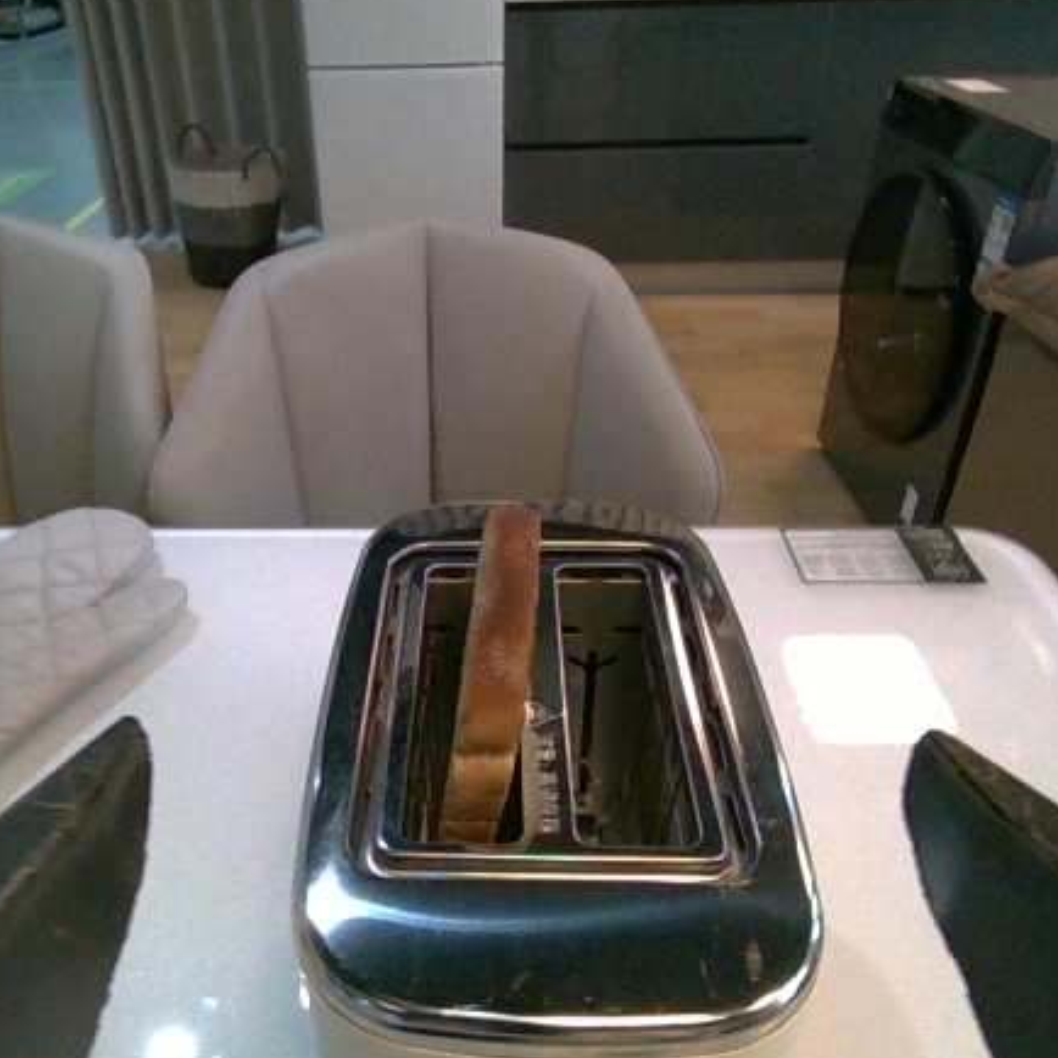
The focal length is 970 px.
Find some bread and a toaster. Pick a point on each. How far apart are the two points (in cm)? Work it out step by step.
Bread: at (496, 678), depth ≈ 29.7 cm
Toaster: at (557, 922), depth ≈ 26.4 cm
Gap across the image ≈ 6.4 cm
Depth gap = 29.7 - 26.4 = 3.3 cm
Total distance = √(gap across the image² + depth gap²) = √(6.4² + 3.3²) = 7.2 cm
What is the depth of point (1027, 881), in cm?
8.2
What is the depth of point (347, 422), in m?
0.901
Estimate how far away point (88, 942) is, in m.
0.085
